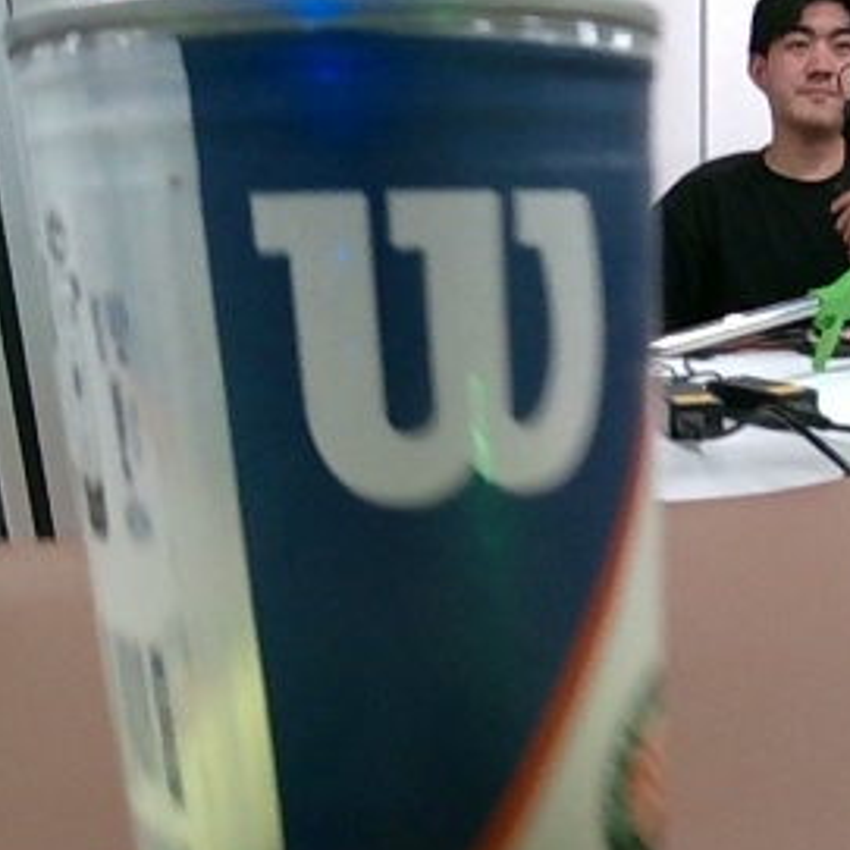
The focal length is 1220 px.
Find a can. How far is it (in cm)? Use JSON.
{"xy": [340, 211], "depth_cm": 11.7}
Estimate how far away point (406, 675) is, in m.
0.134
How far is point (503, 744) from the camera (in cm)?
14.0
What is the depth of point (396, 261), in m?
0.120
